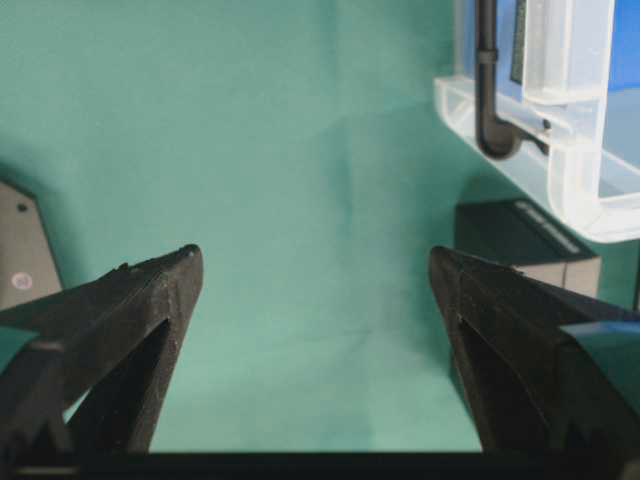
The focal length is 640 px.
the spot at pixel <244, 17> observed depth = 34.5 centimeters
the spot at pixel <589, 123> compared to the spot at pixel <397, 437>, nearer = the spot at pixel <589, 123>
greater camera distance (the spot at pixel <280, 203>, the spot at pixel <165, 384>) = the spot at pixel <280, 203>
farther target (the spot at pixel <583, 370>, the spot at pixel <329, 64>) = the spot at pixel <329, 64>
